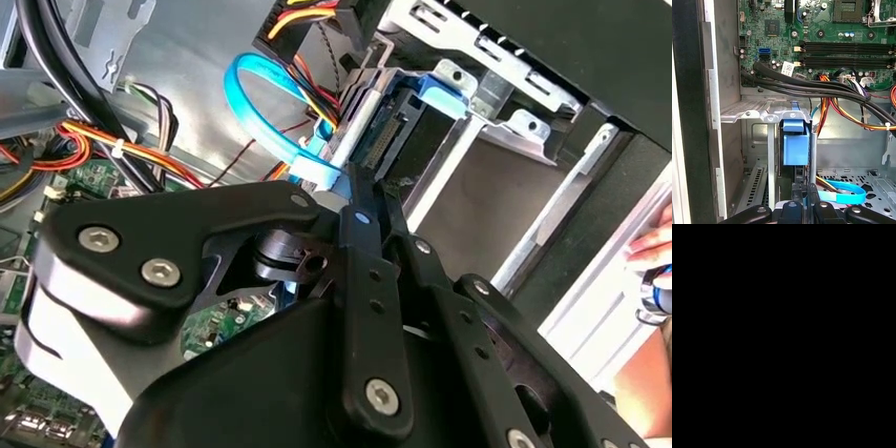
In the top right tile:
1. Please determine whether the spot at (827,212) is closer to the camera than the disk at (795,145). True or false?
True
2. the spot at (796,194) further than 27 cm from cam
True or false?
False
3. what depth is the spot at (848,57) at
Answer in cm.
The depth is 27.1 cm.
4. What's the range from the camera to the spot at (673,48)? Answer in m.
Approximately 0.127 m.
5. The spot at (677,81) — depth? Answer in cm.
The camera is 13.1 cm from the spot at (677,81).
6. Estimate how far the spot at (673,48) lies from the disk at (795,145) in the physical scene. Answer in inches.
About 4.5 in, straight-line.
